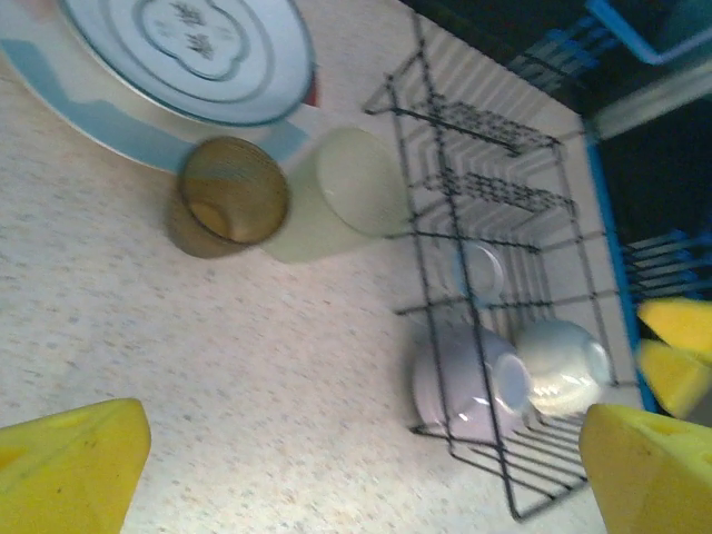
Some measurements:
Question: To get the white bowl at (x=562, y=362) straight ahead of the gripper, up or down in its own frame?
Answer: down

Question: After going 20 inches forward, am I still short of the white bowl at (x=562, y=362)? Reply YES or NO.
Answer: NO

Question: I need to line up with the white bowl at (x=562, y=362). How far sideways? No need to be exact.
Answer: right by 8 inches

